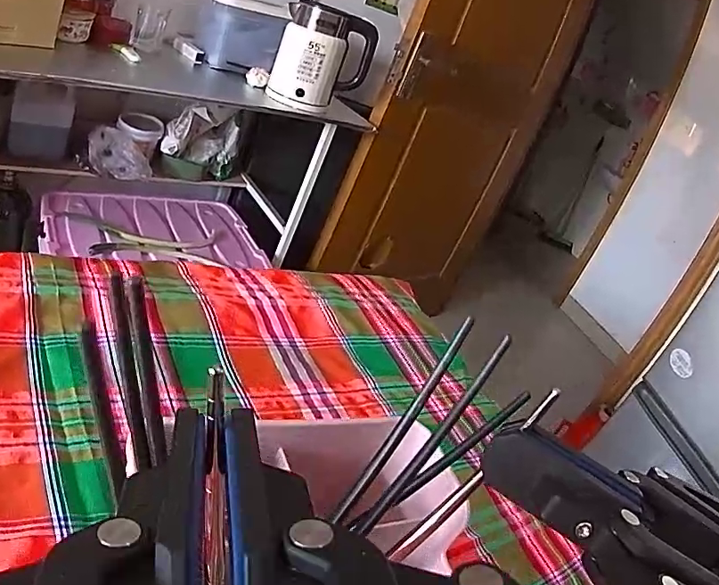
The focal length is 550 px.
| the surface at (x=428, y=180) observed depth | 5 feet |
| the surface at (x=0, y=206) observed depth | 4 feet |
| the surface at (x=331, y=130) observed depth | 4 feet |
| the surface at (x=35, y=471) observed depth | 1 foot |
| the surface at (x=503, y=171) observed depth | 6 feet |
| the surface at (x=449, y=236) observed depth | 6 feet |
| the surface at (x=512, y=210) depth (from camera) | 12 feet |
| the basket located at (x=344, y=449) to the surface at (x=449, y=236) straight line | 6 feet |
